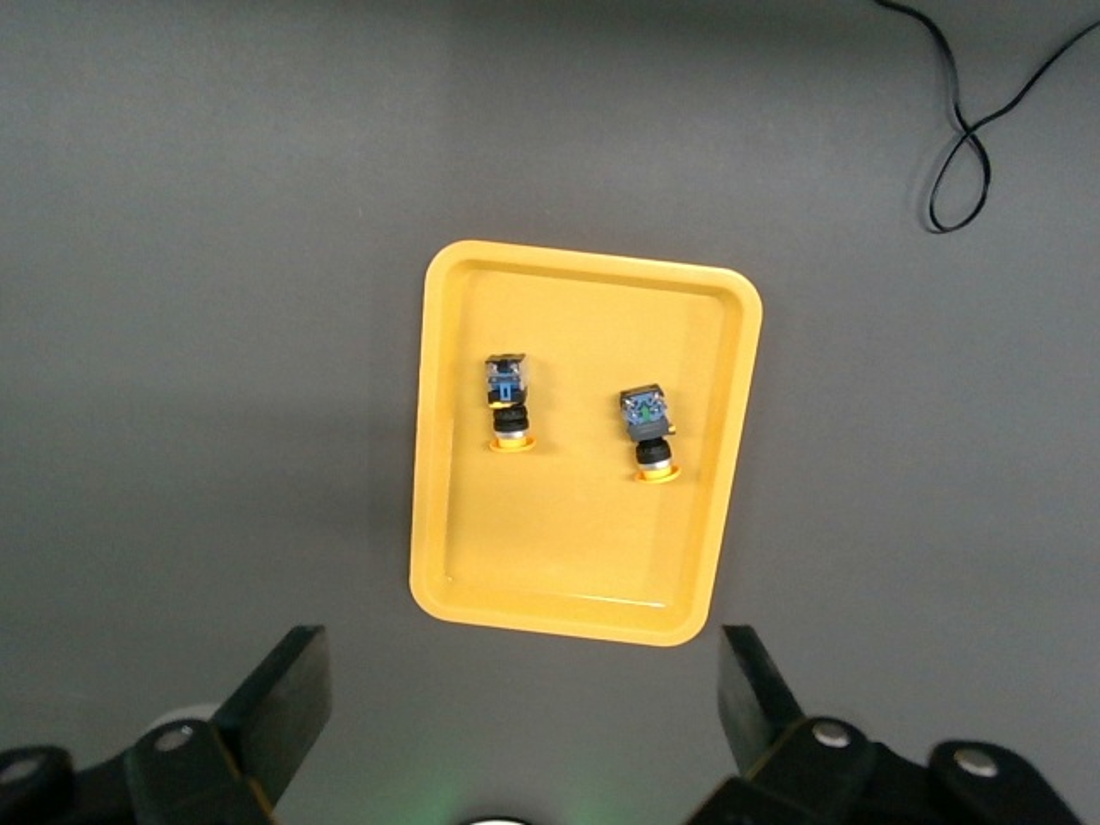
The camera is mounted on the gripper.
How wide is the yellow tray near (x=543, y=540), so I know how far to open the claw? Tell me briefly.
To fit around the yellow tray near (x=543, y=540), the fingers should spread 26.2 centimetres.
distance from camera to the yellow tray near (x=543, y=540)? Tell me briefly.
From the viewpoint of this photo, the yellow tray near (x=543, y=540) is 60.3 centimetres away.
